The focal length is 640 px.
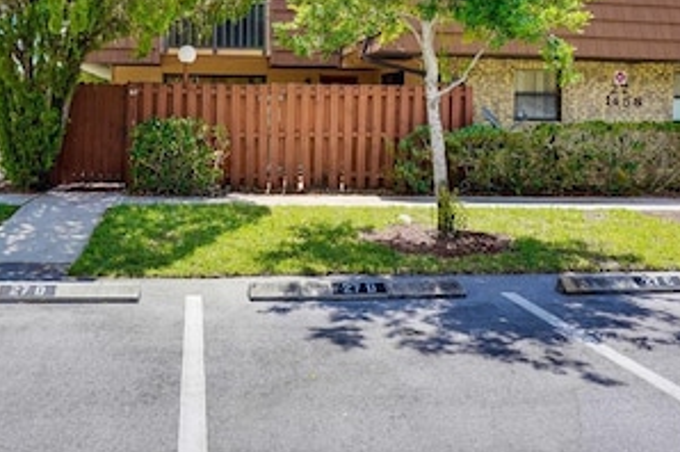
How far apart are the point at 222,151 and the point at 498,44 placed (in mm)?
5405

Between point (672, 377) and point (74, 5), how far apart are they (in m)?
8.59

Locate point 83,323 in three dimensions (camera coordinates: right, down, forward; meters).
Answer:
(-2.17, 0.80, 5.30)

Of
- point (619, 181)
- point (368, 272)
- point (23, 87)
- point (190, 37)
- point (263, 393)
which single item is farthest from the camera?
point (190, 37)

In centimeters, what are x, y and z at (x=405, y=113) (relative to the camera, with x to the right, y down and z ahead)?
(118, -221, 1228)

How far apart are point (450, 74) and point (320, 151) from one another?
365cm

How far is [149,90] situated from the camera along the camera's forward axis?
37.2ft

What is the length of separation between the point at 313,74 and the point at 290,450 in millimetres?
14375

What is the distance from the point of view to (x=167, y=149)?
1080cm

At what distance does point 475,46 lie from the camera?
13.4 meters

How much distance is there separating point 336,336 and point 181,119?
22.4 feet

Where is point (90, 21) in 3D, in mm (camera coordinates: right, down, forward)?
(-4285, -3499, 10128)

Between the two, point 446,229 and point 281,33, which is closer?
point 446,229

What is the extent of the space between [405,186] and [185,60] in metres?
5.15

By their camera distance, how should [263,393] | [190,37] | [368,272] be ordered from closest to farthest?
[263,393]
[368,272]
[190,37]

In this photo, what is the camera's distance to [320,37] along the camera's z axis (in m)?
8.92

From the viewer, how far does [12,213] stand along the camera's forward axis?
908 centimetres

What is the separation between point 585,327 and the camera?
5.80 m

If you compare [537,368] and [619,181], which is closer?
[537,368]

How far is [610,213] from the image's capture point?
34.7ft

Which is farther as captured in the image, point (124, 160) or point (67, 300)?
point (124, 160)

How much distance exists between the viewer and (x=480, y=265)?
7384mm

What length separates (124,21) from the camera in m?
10.8
